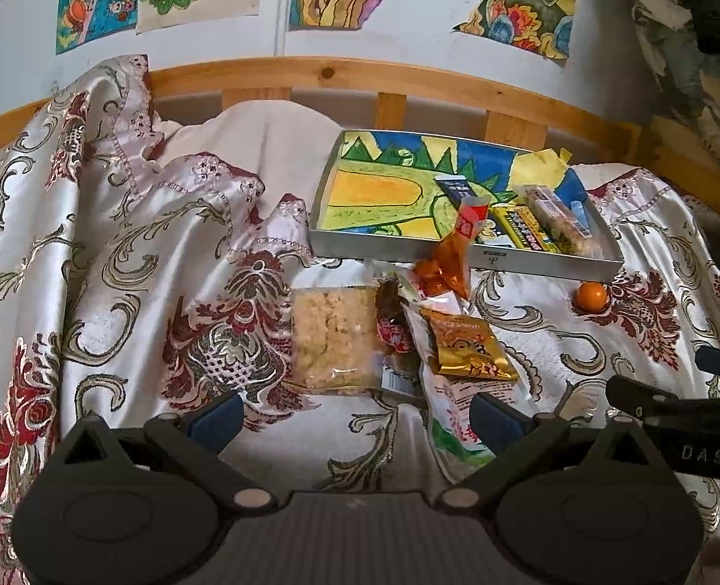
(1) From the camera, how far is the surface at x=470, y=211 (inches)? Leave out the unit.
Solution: 10.3
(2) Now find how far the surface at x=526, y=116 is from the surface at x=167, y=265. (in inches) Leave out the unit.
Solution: 23.2
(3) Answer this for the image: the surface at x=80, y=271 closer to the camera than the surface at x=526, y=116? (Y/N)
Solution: Y.
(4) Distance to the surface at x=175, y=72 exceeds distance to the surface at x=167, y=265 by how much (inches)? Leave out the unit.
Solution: 8.7
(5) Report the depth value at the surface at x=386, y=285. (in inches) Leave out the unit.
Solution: 11.4
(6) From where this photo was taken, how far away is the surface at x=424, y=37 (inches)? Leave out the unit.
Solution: 19.7
